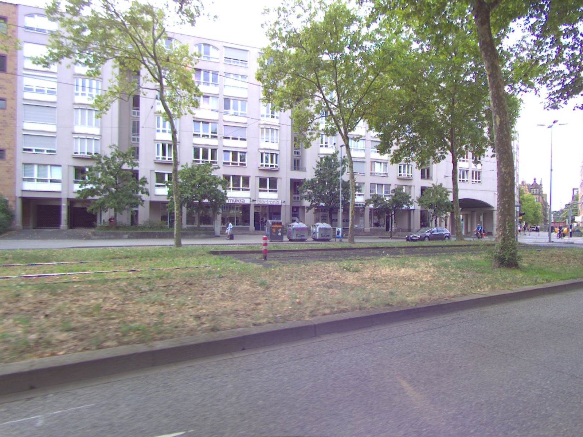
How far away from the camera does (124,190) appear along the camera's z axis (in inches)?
1219

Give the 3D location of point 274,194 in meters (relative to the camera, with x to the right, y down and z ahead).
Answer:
(-1.89, -2.67, 41.25)

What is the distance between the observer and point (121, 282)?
6.87 metres

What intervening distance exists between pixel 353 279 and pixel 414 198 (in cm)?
4254

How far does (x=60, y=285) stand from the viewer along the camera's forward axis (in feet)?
21.6

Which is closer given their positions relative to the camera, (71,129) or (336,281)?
(336,281)

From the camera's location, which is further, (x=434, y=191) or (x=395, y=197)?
(x=434, y=191)

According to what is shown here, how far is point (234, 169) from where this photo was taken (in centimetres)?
3962

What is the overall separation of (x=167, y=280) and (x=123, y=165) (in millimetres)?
33013

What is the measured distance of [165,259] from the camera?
37.0 ft

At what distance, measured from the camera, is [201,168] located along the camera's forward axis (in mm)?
32802

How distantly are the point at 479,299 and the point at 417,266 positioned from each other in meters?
3.20

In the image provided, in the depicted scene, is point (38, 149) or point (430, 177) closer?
point (38, 149)

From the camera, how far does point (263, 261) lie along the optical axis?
11320 millimetres

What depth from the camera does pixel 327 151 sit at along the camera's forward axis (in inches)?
1687

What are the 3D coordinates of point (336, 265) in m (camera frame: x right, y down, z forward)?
(1.21, 1.22, 9.61)

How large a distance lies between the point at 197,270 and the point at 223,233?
1055 inches

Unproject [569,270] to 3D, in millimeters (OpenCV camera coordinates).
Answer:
(7570, 1345, 9640)

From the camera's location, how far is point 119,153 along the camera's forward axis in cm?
3086

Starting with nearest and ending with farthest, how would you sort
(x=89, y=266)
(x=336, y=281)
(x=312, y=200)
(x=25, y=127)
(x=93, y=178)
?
1. (x=336, y=281)
2. (x=89, y=266)
3. (x=93, y=178)
4. (x=25, y=127)
5. (x=312, y=200)

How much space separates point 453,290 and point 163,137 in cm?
3545

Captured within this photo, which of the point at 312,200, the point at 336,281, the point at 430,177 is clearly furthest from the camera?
the point at 430,177

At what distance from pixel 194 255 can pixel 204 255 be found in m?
0.35
